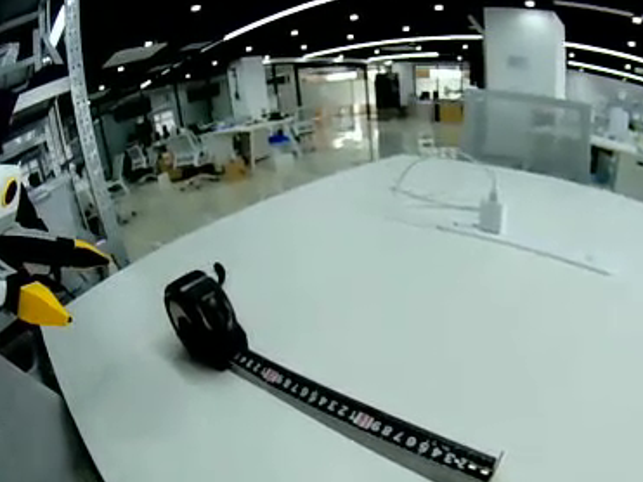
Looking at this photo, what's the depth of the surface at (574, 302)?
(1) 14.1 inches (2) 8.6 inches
1
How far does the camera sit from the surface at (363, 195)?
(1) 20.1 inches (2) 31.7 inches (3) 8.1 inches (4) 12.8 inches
2
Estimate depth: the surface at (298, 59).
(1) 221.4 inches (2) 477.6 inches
1
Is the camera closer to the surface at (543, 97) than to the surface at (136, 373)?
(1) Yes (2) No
2
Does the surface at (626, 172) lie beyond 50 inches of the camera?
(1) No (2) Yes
2
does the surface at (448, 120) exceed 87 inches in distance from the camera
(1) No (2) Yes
2
